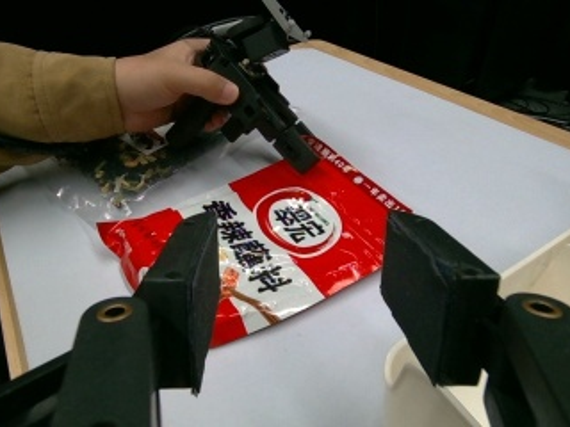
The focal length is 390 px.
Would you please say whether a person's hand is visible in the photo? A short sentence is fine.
Yes, a person's hand is visible.
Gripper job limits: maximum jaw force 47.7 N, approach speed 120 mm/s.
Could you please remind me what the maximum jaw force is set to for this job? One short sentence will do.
The maximum jaw force is set to 47.7 N.
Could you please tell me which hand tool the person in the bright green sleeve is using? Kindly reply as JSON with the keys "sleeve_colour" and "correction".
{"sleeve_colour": "tan", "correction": "The sleeve is tan or brown rather than bright green, and the hand is holding a black device."}
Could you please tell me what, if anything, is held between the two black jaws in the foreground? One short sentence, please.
The foreground jaws are open and are not holding anything.
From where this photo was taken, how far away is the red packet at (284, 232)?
31.7 cm
